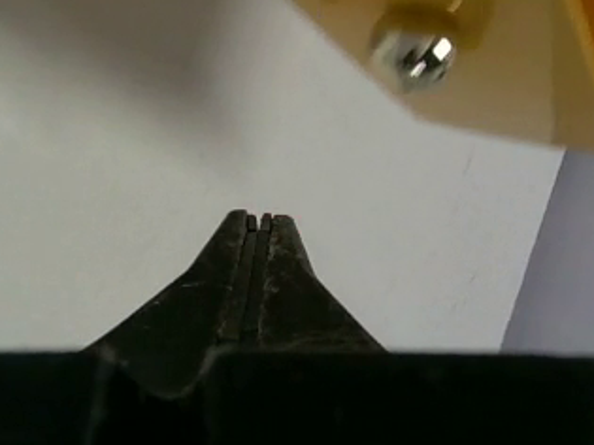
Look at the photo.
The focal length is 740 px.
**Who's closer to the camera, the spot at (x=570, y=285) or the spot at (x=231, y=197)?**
The spot at (x=231, y=197).

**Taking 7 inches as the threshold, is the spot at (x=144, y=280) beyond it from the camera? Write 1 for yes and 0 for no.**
1

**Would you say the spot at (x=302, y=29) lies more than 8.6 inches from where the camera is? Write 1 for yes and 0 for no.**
1

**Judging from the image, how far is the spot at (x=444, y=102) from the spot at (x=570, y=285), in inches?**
27.7 inches.

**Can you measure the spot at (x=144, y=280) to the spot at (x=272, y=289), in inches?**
8.9 inches.

